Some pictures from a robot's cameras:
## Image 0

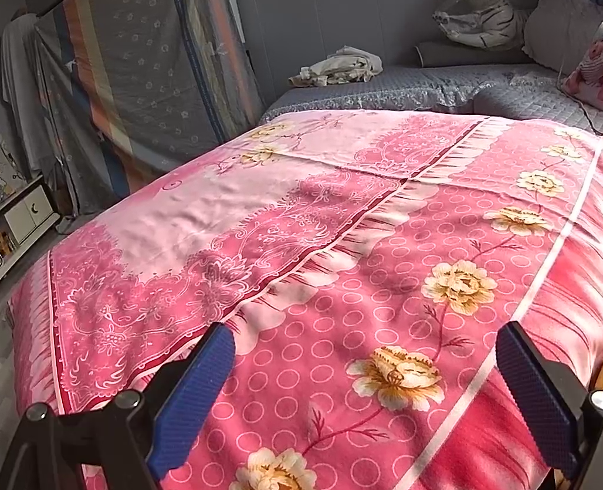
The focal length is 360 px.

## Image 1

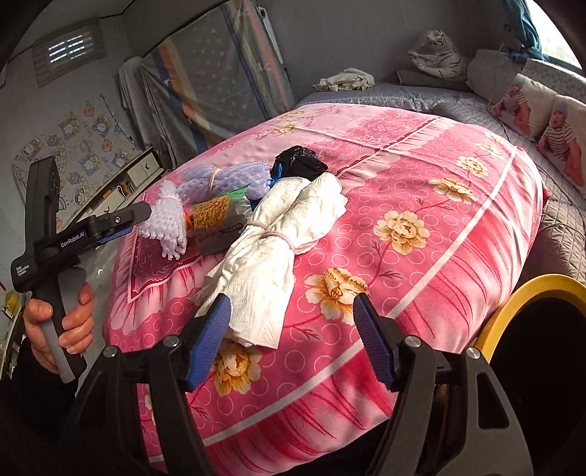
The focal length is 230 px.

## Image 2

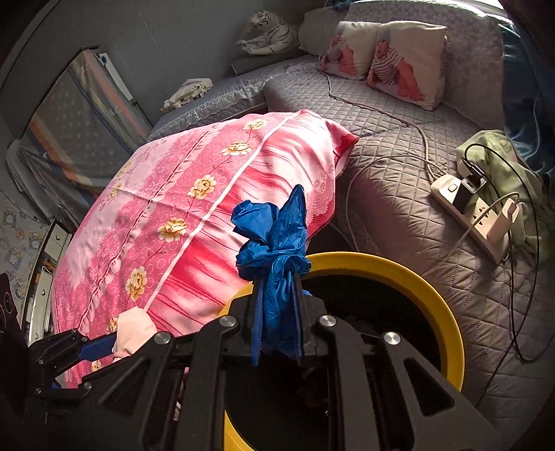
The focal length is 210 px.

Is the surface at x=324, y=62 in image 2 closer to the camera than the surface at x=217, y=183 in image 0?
No.

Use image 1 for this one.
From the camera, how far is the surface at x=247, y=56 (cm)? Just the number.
146.1

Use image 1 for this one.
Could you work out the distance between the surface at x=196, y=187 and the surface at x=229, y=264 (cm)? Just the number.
15.0

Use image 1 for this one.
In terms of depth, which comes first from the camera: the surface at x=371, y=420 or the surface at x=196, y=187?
surface at x=371, y=420

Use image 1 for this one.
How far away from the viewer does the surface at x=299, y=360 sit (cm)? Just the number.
12.9

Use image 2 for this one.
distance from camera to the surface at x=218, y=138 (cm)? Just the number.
39.7

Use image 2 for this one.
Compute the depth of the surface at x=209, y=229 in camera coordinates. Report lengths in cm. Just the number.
26.0

